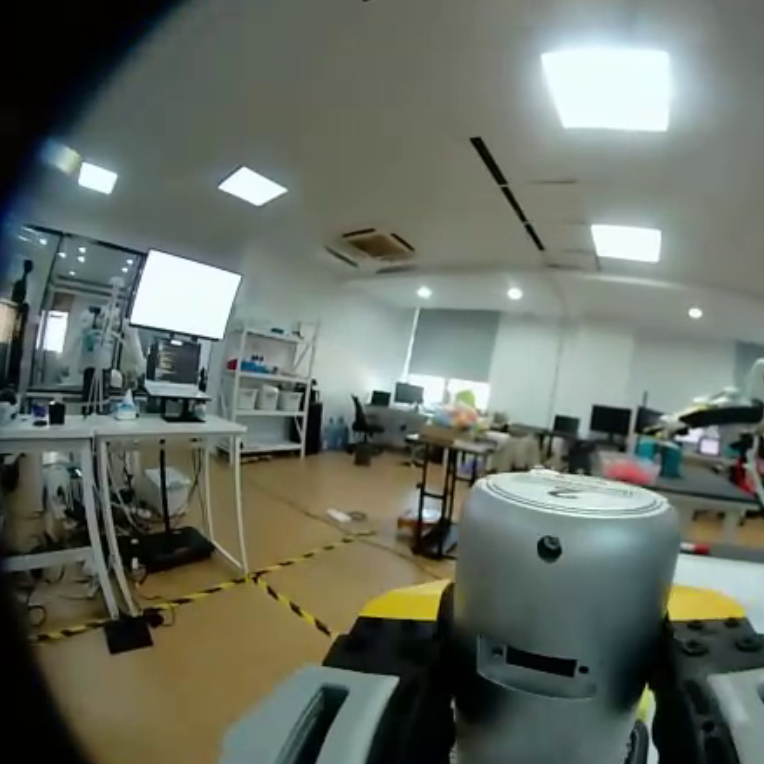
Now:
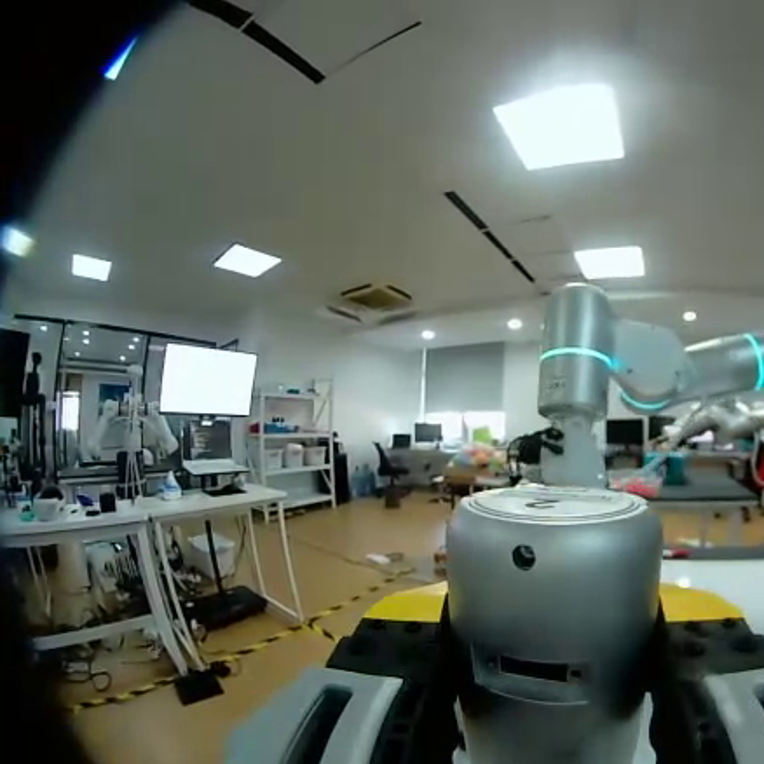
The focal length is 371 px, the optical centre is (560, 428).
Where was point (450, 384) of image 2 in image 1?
[438, 348]
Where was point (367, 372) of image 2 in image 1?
[356, 322]
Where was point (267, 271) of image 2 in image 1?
[271, 200]
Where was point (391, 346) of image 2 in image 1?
[385, 299]
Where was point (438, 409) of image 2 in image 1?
[422, 371]
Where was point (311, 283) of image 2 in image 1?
[314, 220]
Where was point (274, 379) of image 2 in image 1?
[260, 316]
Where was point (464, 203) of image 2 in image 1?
[489, 152]
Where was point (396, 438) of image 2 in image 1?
[376, 395]
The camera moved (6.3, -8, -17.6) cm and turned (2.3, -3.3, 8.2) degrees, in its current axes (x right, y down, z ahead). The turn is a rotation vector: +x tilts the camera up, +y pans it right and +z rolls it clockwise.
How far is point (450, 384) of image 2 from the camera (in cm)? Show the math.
In image 1: (438, 348)
Lens distortion: small
Without the rotation = (438, 348) rotated by (-2.3, 3.3, -8.2) degrees = (453, 381)
Parallax in x = 453 − 450 = 3 px, too small to triangulate
Depth by eye ≈ 579.0 cm
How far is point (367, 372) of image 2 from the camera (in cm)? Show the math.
In image 1: (356, 322)
Lens distortion: too large to triangulate
Depth by eye ≈ 519.7 cm
